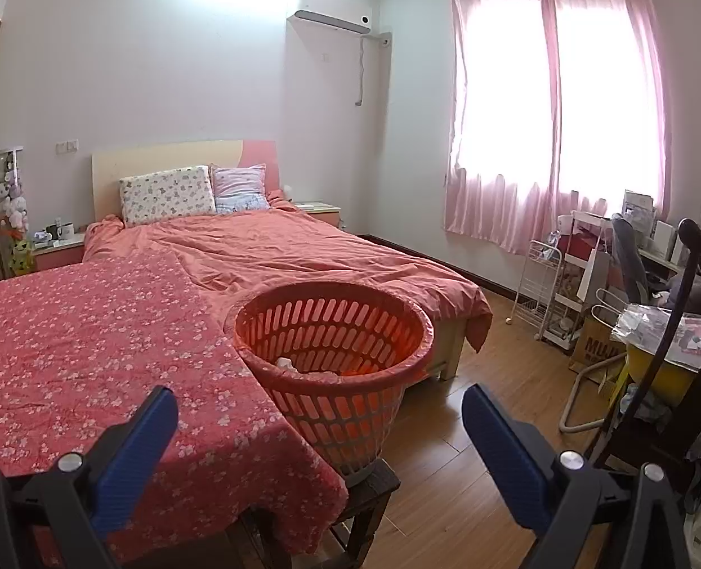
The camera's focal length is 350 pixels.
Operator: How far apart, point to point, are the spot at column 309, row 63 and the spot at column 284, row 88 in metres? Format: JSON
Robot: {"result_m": 0.37}
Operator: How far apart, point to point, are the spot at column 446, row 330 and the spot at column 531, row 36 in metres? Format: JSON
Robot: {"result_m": 2.21}
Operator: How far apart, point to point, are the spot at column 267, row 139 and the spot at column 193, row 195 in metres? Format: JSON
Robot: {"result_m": 0.86}
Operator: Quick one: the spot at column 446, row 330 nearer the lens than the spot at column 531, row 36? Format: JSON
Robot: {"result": true}
